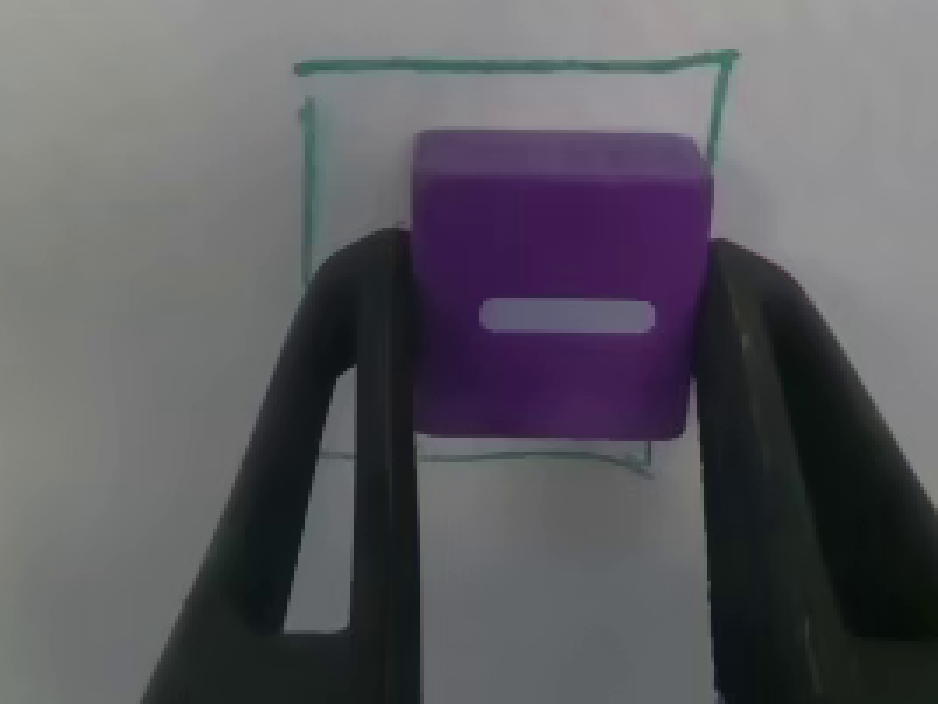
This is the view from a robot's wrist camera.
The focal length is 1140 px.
- 4.2 cm of clearance, enough for the purple block? Write 1 for yes and 0 for no.
= 1
- What's the length of the vector from the purple block @ (558, 211) to the green-outlined square @ (316, 68)? I need it in centimetres. Digits only.
= 3.0
